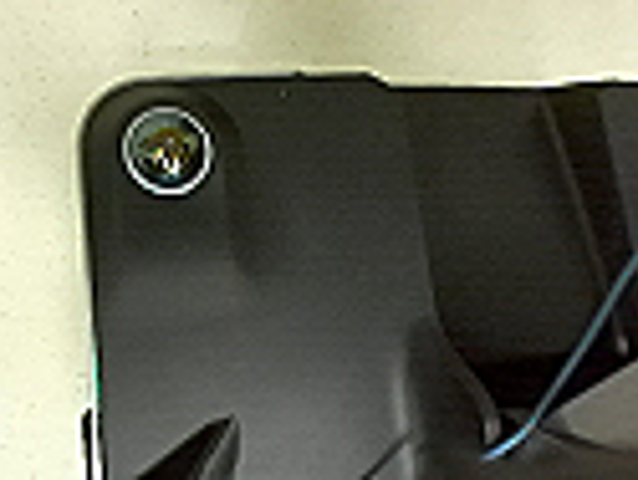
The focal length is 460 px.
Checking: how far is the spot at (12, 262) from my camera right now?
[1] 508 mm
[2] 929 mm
[1]
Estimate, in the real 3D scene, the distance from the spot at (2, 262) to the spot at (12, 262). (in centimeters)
1.0 cm.
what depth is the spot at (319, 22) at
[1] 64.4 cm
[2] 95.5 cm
[1]
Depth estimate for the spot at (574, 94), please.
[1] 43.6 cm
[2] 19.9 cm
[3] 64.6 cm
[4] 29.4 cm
[1]
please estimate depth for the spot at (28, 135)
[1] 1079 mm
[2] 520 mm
[2]
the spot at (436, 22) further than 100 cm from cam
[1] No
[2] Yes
[1]
